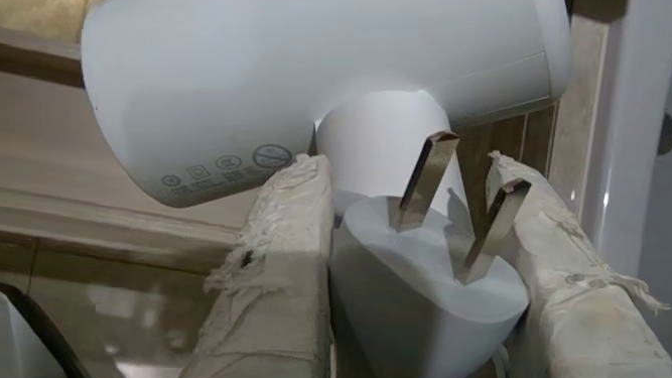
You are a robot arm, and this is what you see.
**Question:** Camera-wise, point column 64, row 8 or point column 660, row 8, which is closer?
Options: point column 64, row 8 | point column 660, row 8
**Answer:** point column 660, row 8

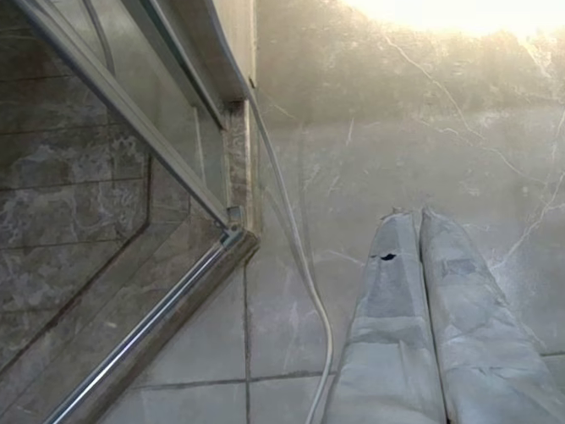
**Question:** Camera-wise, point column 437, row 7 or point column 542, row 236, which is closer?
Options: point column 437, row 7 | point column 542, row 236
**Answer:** point column 542, row 236

